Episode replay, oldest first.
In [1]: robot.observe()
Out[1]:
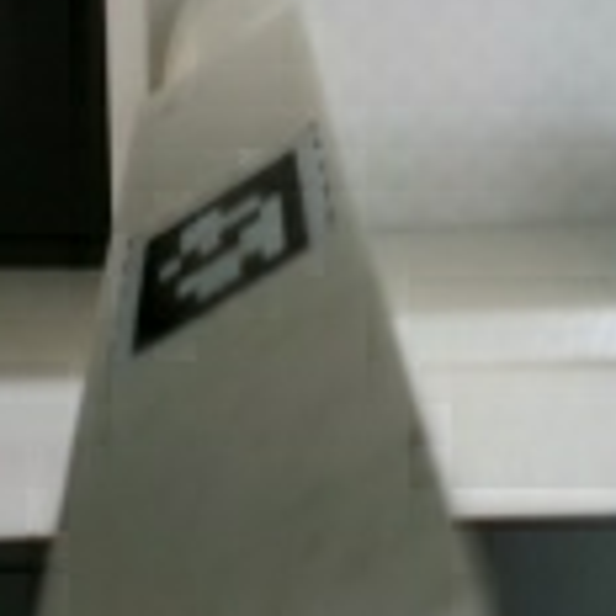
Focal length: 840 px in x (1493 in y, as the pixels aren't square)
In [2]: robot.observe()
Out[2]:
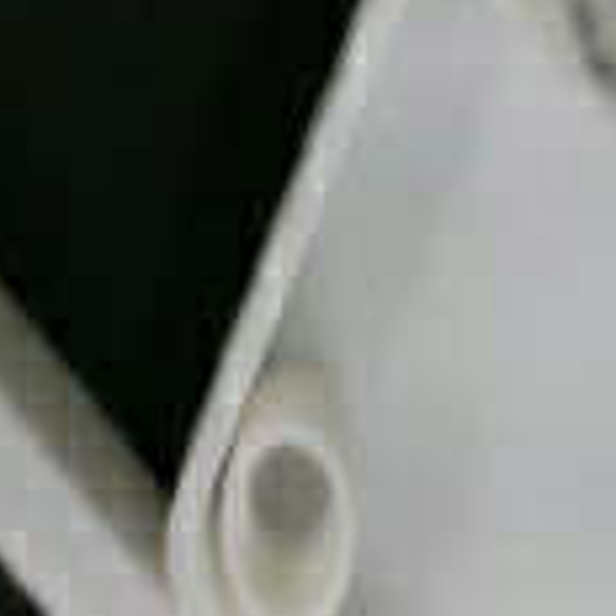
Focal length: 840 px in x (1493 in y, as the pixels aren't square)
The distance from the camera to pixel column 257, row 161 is 9 in.
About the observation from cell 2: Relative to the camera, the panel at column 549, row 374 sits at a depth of 9 in.
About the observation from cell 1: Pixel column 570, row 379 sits 7 in from the camera.
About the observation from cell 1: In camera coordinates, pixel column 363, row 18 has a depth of 7 in.
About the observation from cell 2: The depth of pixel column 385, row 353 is 9 in.
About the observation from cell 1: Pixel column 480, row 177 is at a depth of 8 in.
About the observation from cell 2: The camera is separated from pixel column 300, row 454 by 9 in.
